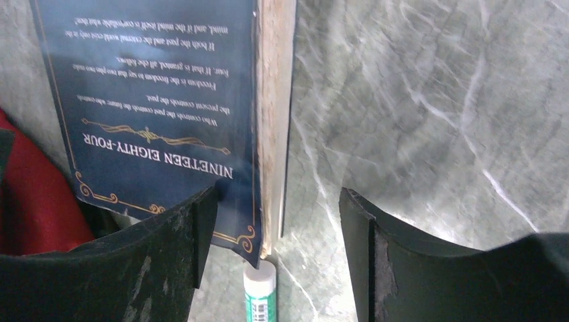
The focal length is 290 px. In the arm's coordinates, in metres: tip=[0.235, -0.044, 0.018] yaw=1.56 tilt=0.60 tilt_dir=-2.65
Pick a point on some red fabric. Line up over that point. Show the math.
Red fabric: at (44, 224)
Going straight down, the gripper lands at: (283, 189)
Error right in the image ≈ -0.162 m
Error up in the image ≈ -0.039 m
Image right, in the arm's axes = (cos(yaw), sin(yaw)) = (cos(1.56), sin(1.56)) = (0.011, 1.000)
Image up, in the arm's axes = (-sin(yaw), cos(yaw)) = (-1.000, 0.011)
Move = error right × image right + error up × image up = -0.162 × (0.011, 1.000) + (-0.039) × (-1.000, 0.011) = (0.037, -0.162) m
Target = tip + move = (0.235, -0.044) + (0.037, -0.162) = (0.272, -0.206) m
Length of the move = √(0.037² + (-0.162)²) = 0.166 m
Lined up already (within 0.02 m)? 0.166 ≥ 0.02, so no
